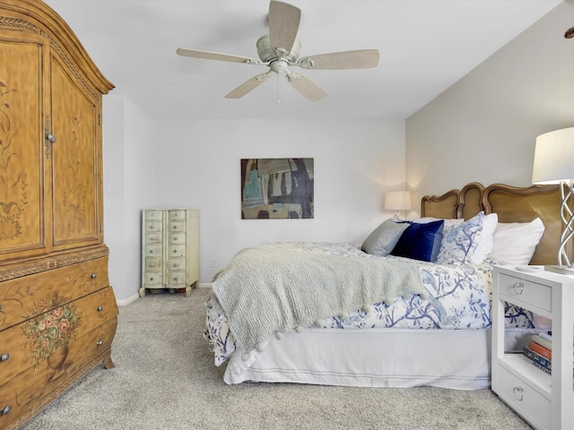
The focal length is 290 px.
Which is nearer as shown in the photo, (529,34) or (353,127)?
(529,34)

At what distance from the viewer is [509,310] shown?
172 centimetres

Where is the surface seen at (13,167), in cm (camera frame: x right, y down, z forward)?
(-124, -21, 131)

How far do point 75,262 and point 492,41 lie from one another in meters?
3.37

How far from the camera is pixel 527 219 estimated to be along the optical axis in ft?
6.91

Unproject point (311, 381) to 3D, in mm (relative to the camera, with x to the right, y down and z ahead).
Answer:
(152, 1025, 1784)

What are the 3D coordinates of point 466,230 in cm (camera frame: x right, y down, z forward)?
(131, 11, 210)

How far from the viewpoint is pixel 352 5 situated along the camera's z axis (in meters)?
1.92

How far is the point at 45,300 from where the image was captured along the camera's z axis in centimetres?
144

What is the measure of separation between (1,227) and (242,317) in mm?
1193

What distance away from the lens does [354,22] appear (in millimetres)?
2096

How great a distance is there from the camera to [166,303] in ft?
11.4

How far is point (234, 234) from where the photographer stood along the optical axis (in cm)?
427

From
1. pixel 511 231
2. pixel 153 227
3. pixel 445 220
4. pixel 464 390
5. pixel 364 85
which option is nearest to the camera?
pixel 464 390

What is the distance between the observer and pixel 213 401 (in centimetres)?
162

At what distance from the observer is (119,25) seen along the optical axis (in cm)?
209

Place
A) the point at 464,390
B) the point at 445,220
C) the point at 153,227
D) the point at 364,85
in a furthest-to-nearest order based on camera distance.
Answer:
the point at 153,227 → the point at 364,85 → the point at 445,220 → the point at 464,390

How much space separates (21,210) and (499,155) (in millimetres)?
3254

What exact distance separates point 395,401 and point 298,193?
3.02 meters

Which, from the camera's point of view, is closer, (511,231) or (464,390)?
(464,390)

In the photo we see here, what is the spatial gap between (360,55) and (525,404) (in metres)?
2.17

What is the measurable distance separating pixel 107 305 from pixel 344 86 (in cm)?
299

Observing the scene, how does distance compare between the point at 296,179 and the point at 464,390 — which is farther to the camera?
the point at 296,179
